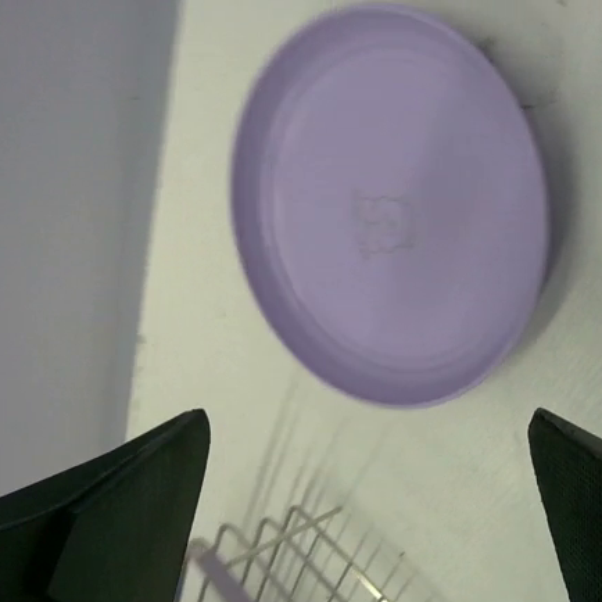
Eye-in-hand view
(1) In this wrist-cam shot, is the dish rack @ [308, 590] on the left or the right side of the fingers?
Solution: left
(2) How far ahead, along the approach direction, is the dish rack from the gripper fingers, in inches?
Solution: approx. 1.8 in
